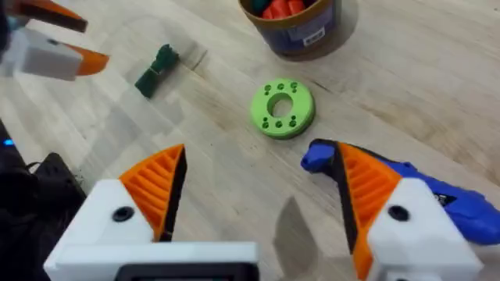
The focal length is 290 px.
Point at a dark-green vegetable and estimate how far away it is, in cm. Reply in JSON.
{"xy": [157, 69], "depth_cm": 50.8}
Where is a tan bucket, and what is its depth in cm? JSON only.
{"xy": [301, 27], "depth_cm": 35.8}
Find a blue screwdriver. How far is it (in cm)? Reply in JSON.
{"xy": [474, 214], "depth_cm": 26.1}
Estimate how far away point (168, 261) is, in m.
0.095
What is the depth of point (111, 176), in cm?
49.6
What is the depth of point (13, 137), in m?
0.636
